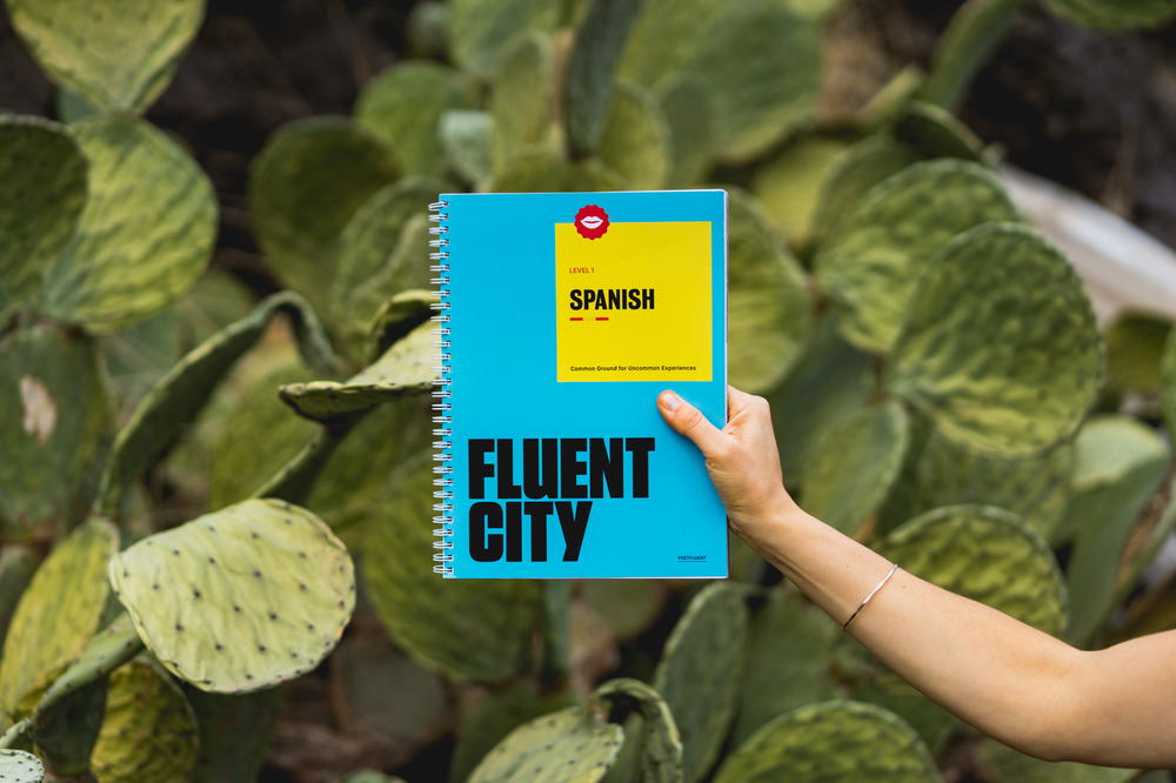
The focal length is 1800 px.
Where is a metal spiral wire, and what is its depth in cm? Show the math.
Position in the image: (440, 394)
Opposite edges: (440, 203), (443, 574)
Size in the image = sqrt((443 - 440)**2 + (574 - 203)**2) = 371 px
Physical size ~ 24.7 cm
Depth = focal length * physical size / size in the image = 1800 * 24.7 / 371 = 119.8 cm
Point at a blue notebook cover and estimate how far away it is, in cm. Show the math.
Position in the image: (581, 381)
Opposite edges: (574, 575), (588, 194)
Size in the image = sqrt((588 - 574)**2 + (575 - 194)**2) = 381 px
Physical size ~ 25.2 cm
Depth = focal length * physical size / size in the image = 1800 * 25.2 / 381 = 119.1 cm
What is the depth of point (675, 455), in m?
1.18
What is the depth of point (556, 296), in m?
1.19
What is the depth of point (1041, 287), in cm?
155.8
